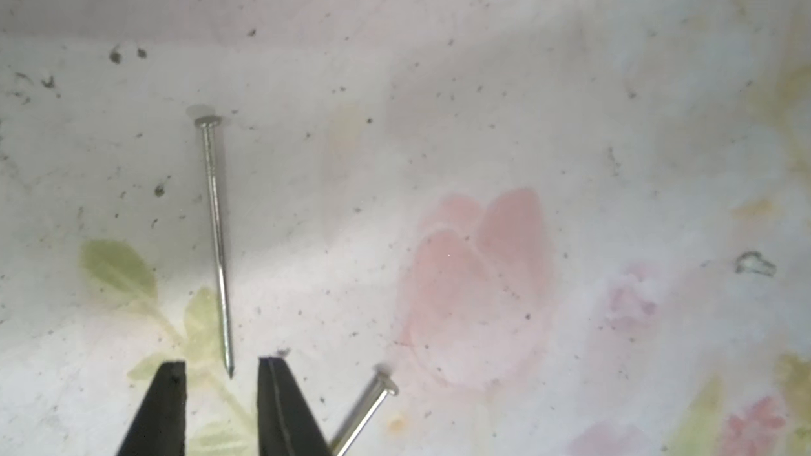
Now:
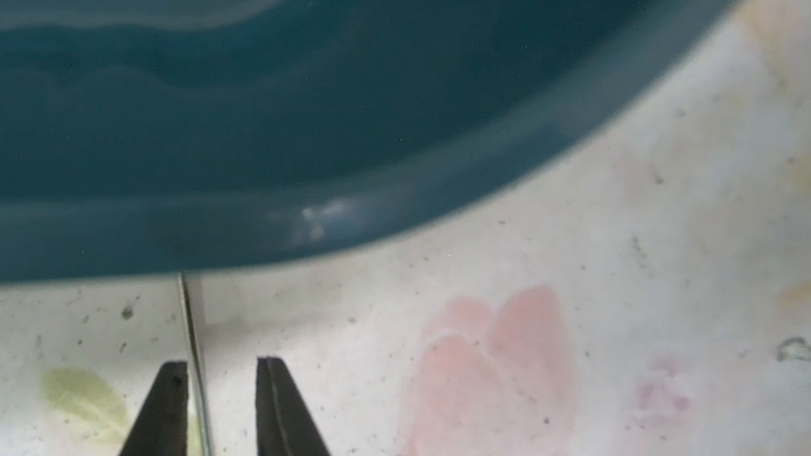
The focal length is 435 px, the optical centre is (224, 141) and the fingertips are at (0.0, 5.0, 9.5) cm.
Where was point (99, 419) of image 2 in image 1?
[130, 290]
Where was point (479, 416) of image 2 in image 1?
[467, 308]
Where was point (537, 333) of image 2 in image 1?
[521, 233]
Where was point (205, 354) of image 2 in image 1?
[225, 233]
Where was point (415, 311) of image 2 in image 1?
[413, 205]
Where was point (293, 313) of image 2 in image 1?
[305, 200]
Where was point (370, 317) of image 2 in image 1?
[373, 208]
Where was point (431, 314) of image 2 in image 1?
[427, 209]
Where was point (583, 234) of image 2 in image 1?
[564, 141]
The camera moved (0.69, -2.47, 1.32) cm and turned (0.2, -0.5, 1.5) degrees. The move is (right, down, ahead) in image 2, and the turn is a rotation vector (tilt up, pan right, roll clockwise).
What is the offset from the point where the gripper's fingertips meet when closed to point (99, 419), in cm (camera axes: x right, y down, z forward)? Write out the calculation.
In image 1: (130, 290)
Lens distortion: small
With the camera's turn undone = (130, 290) rotated by (-0.2, 0.5, -1.5) degrees = (138, 294)
Disparity in y = 294 − 419 = -125 px
Pixels from centre = 294 − 141 = 153 px
Depth = (focal length × move down − pixels from centre × move ahead) / disparity = (435 × (-2.47) − 153 × 1.32) / (-125) = (-1074.45 − 201.96) / (-125) = -1276.41 / (-125) = 10.2 cm
Right of the camera ≈ -2.9 cm
Down from the camera ≈ 6.1 cm
Offset = (right, down, depth) − fingertips = (-2.9, 6.1, 10.2) − (0.0, 5.0, 9.5) = (-2.9, 1.1, 0.7) cm
If I closed now, would that point be between the fingertips? maybe
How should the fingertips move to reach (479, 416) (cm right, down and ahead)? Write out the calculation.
In image 1: (467, 308)
Lens distortion: small
With the camera's turn undone = (467, 308) rotated by (-0.2, 0.5, -1.5) degrees = (477, 304)
Disparity in y = 304 − 416 = -112 px
Pixels from centre = 304 − 141 = 163 px
Depth = (focal length × move down − pixels from centre × move ahead) / disparity = (435 × (-2.47) − 163 × 1.32) / (-112) = (-1074.45 − 215.16) / (-112) = -1289.61 / (-112) = 11.5 cm
Right of the camera ≈ 6.8 cm
Down from the camera ≈ 6.9 cm
Offset = (right, down, depth) − fingertips = (6.8, 6.9, 11.5) − (0.0, 5.0, 9.5) = (6.8, 1.9, 2.0) cm
If I closed now, would that point be between the fingertips? no
